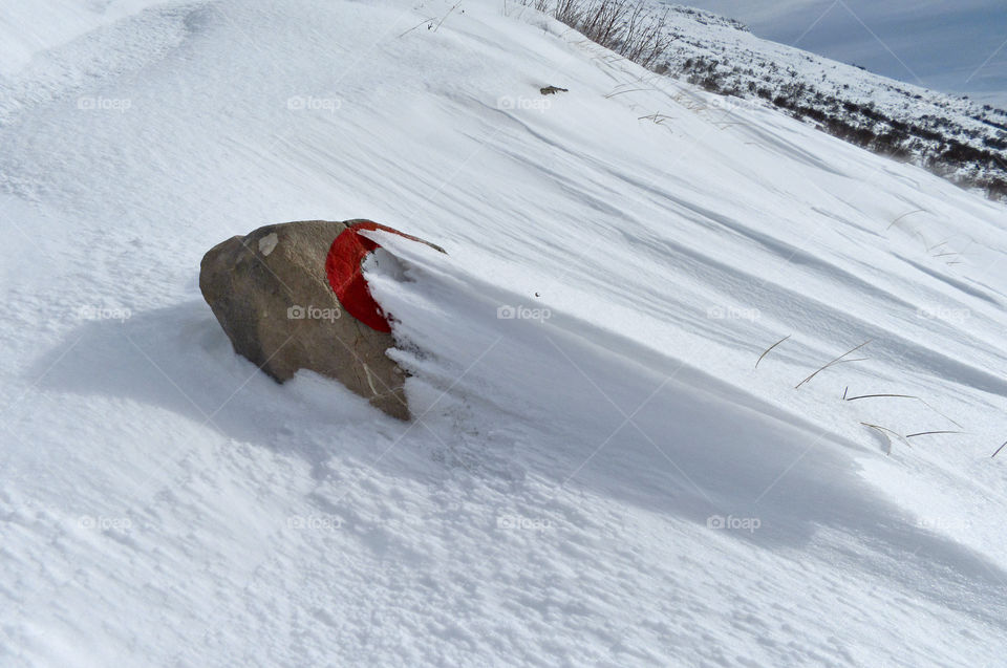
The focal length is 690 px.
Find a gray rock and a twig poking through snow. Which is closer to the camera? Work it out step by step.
Gray rock: at (298, 310), depth ≈ 102.3 cm
Twig poking through snow: at (836, 362), depth ≈ 133.9 cm
Compare the depths: 102.3 < 133.9
Closer: gray rock
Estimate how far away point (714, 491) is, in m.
0.926
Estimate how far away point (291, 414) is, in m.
0.995
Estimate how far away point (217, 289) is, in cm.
102.6
